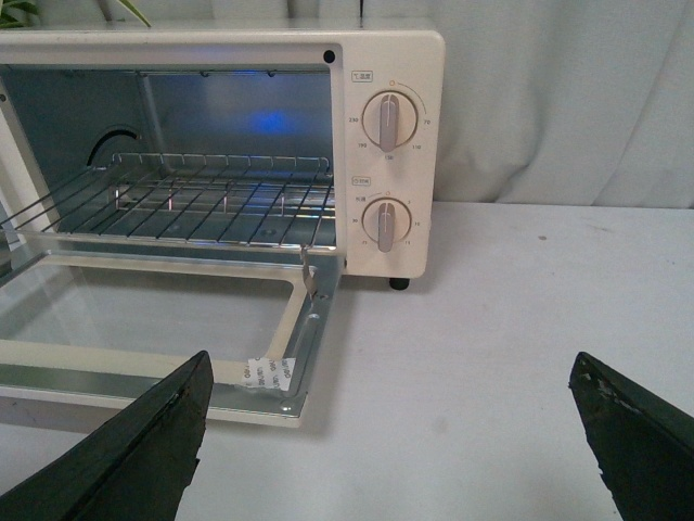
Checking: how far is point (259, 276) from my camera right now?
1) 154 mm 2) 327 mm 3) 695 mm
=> 2) 327 mm
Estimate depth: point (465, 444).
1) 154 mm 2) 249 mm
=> 2) 249 mm
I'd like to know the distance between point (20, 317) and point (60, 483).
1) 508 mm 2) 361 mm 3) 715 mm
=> 2) 361 mm
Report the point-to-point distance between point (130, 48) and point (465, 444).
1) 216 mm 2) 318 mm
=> 2) 318 mm
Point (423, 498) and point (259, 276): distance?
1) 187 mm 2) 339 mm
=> 1) 187 mm
